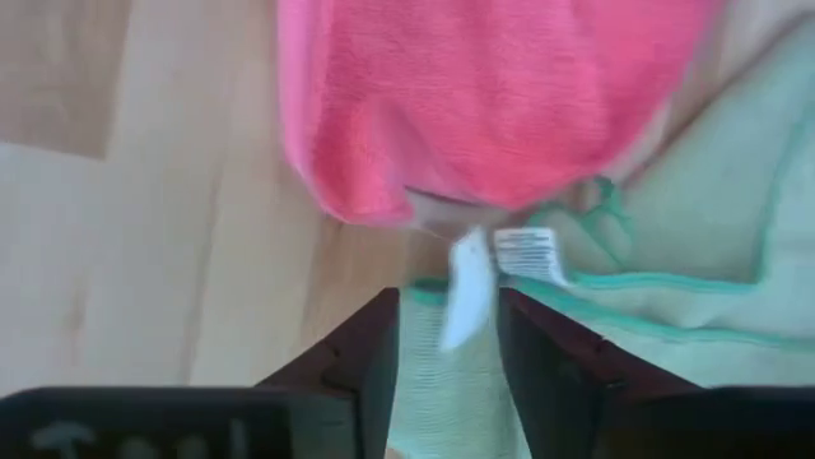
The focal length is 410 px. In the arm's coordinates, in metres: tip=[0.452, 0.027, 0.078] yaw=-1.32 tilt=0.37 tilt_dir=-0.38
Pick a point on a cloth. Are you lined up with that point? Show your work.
Cloth: pixel (689, 253)
Where the gripper would land: (391, 259)
Error right in the picture ~ 0.172 m
Error up in the picture ~ -0.002 m
Picture right, in the arm's axes = (cos(yaw), sin(yaw)) = (cos(-1.32), sin(-1.32)) = (0.248, -0.969)
Picture up, in the arm's axes = (-sin(yaw), cos(yaw)) = (0.969, 0.248)
Move = error right * picture right + error up * picture up = 0.172 * (0.248, -0.969) + (-0.002) * (0.969, 0.248) = (0.041, -0.167) m
New position = tip + move = (0.452, 0.027) + (0.041, -0.167) = (0.493, -0.140) m
Length of the move = sqrt(0.041**2 + (-0.167)**2) = 0.172 m
Lined up (within 0.02 m)? 0.172 >= 0.02, so no
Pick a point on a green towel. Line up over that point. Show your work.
Green towel: pixel (453, 420)
Where the gripper would land: (391, 259)
Error right in the picture ~ 0.029 m
Error up in the picture ~ -0.077 m
Picture right, in the arm's axes = (cos(yaw), sin(yaw)) = (cos(-1.32), sin(-1.32)) = (0.248, -0.969)
Picture up, in the arm's axes = (-sin(yaw), cos(yaw)) = (0.969, 0.248)
Move = error right * picture right + error up * picture up = 0.029 * (0.248, -0.969) + (-0.077) * (0.969, 0.248) = (-0.067, -0.047) m
New position = tip + move = (0.452, 0.027) + (-0.067, -0.047) = (0.385, -0.020) m
Length of the move = sqrt((-0.067)**2 + (-0.047)**2) = 0.082 m
Lined up to begin with (within 0.02 m)? 0.082 >= 0.02, so no
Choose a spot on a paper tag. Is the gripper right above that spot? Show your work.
Paper tag: pixel (525, 247)
Where the gripper would land: (391, 259)
Error right in the picture ~ 0.057 m
Error up in the picture ~ 0.006 m
Picture right, in the arm's axes = (cos(yaw), sin(yaw)) = (cos(-1.32), sin(-1.32)) = (0.248, -0.969)
Picture up, in the arm's axes = (-sin(yaw), cos(yaw)) = (0.969, 0.248)
Move = error right * picture right + error up * picture up = 0.057 * (0.248, -0.969) + 0.006 * (0.969, 0.248) = (0.020, -0.054) m
New position = tip + move = (0.452, 0.027) + (0.020, -0.054) = (0.472, -0.027) m
Length of the move = sqrt(0.020**2 + (-0.054)**2) = 0.058 m
Lined up (within 0.02 m)? 0.058 >= 0.02, so no
